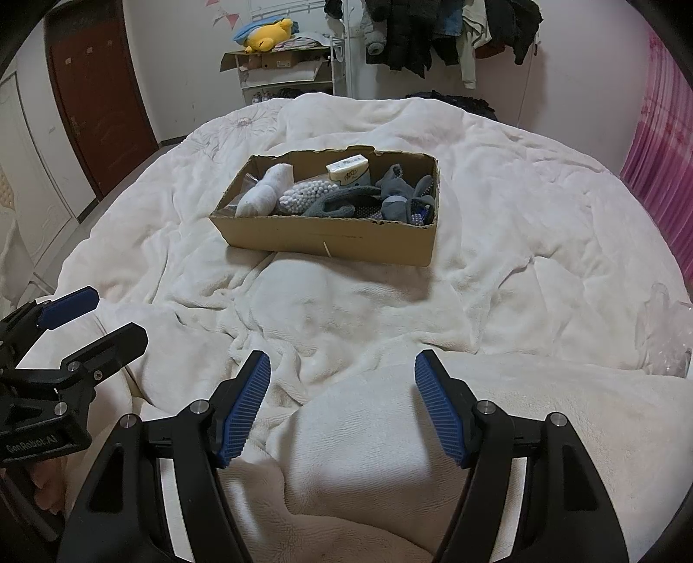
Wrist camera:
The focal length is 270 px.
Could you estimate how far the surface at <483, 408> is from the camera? roughly 6.8 centimeters
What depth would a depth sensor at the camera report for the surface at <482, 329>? roughly 25.5 centimeters
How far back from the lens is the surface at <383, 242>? roughly 24.3 centimeters
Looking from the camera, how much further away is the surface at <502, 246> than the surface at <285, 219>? roughly 6.8 centimeters
